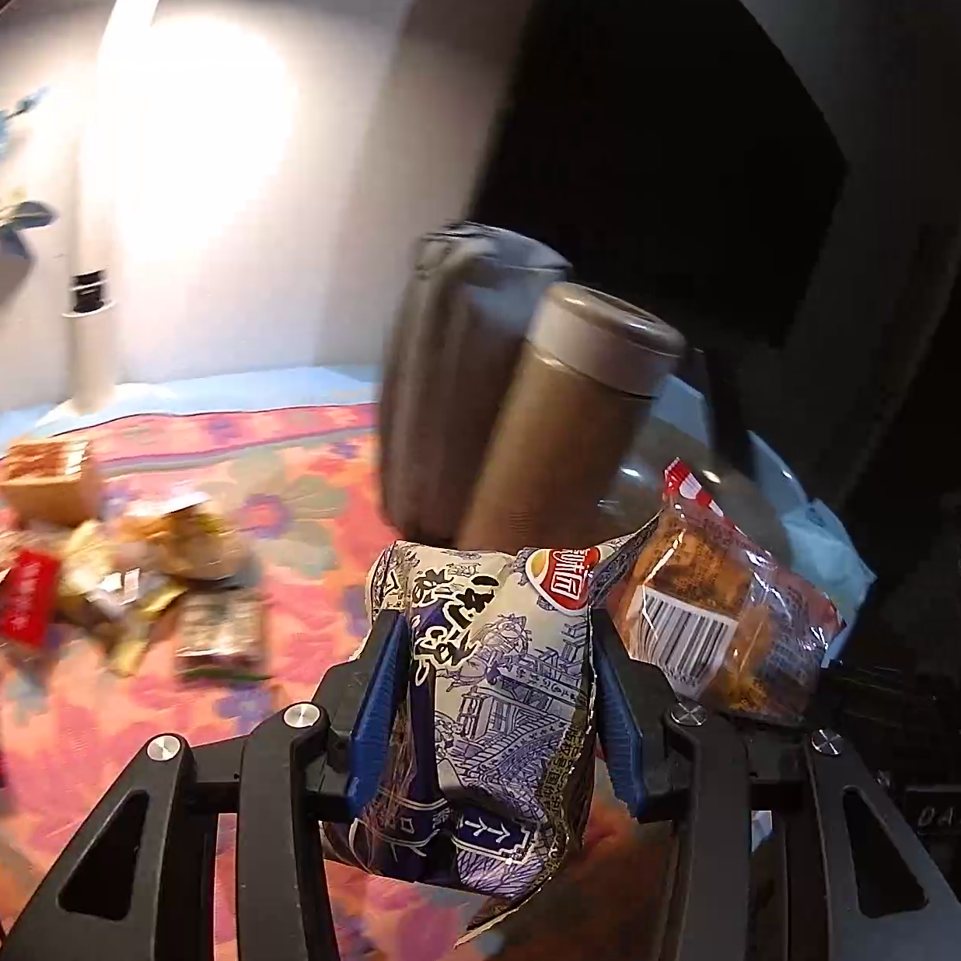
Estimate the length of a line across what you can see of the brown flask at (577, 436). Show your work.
Real size ≈ 6.7 cm
Edges: (501, 410), (628, 454)
Size in pixels = sqrt((628 - 501)^2 + (454 - 410)^2) = 134 px
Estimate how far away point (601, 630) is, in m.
0.103
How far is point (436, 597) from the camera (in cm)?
11.0
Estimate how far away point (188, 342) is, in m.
0.421
